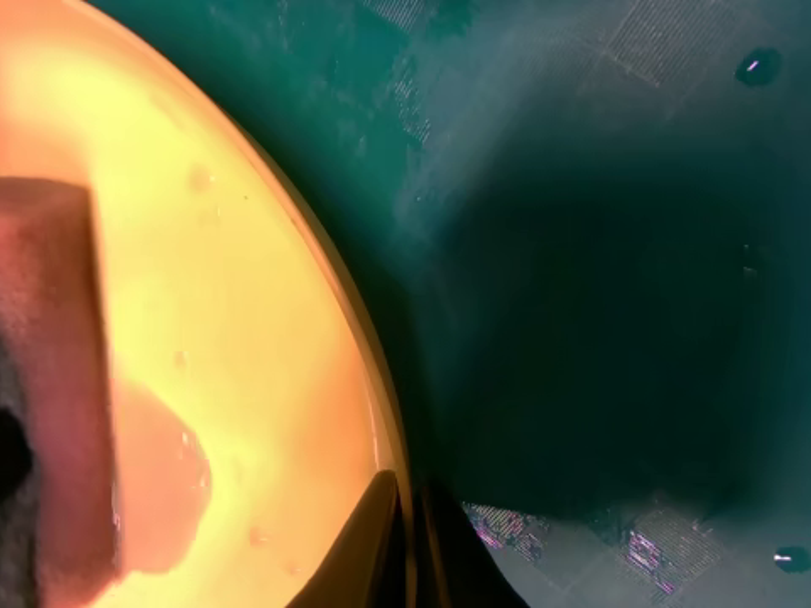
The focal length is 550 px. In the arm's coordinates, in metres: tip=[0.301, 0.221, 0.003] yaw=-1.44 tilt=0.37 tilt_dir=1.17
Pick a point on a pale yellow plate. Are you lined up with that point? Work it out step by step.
Pale yellow plate: pixel (24, 92)
Going straight down, the gripper lands at: (421, 476)
Gap right in the picture ≈ -0.086 m
Gap up in the picture ≈ 0.071 m
Picture right, in the arm's axes = (cos(yaw), sin(yaw)) = (cos(-1.44), sin(-1.44)) = (0.130, -0.991)
Picture up, in the arm's axes = (-sin(yaw), cos(yaw)) = (0.991, 0.130)
Move = gap right × picture right + gap up × picture up = -0.086 × (0.130, -0.991) + 0.071 × (0.991, 0.130) = (0.059, 0.094) m
Goal = tip + move = (0.301, 0.221) + (0.059, 0.094) = (0.360, 0.315) m
Distance to move = √(0.059² + 0.094²) = 0.111 m
Lined up (within 0.02 m)? 0.111 ≥ 0.02, so no
